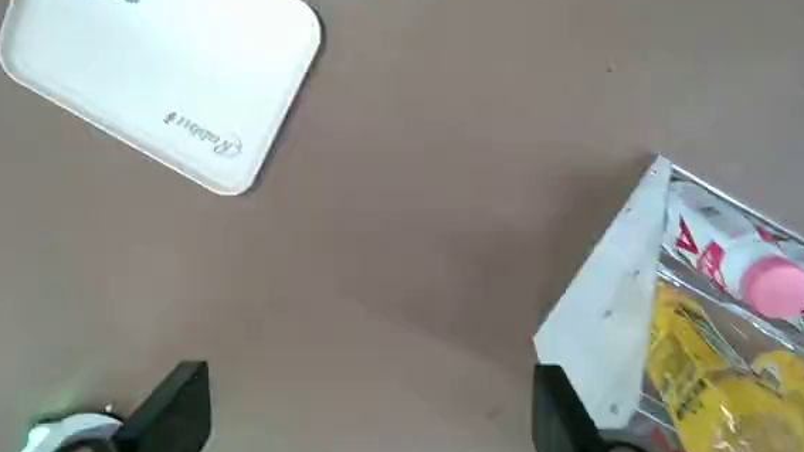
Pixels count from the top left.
The lateral offset of the red cap from the gripper fingertips is 254 mm to the right.
Along the tool axis, the red cap sits beyond the tool tip by 209 mm.
